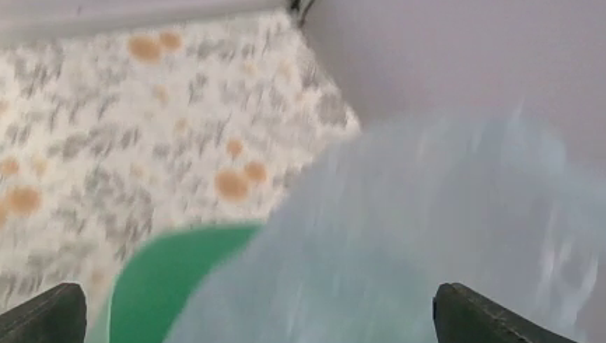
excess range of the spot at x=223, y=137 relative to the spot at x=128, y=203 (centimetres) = 11
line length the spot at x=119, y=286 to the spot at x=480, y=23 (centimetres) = 61
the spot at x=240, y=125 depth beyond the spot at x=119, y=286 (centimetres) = 44
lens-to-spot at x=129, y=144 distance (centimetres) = 64
